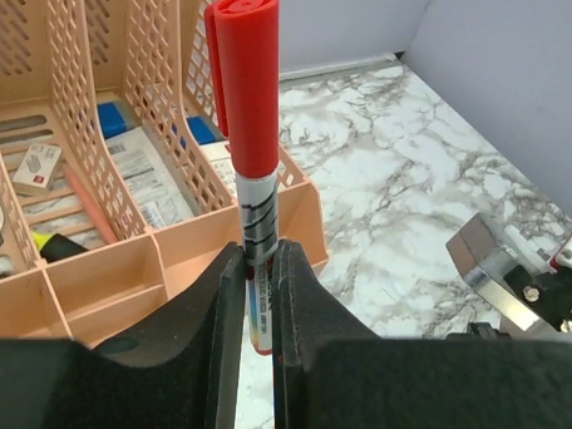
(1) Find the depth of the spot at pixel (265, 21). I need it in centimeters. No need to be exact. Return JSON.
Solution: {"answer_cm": 8}
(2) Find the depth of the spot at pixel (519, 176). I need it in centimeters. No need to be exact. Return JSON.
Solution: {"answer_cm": 73}
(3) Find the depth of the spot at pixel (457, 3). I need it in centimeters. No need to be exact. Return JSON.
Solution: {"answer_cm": 79}
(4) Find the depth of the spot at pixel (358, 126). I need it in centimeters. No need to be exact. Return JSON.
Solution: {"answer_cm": 70}
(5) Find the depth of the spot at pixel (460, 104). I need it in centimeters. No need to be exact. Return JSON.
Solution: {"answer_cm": 84}
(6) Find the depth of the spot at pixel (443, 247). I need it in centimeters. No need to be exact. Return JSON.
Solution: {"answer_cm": 59}
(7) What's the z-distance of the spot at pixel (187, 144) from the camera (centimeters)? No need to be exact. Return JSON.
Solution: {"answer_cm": 47}
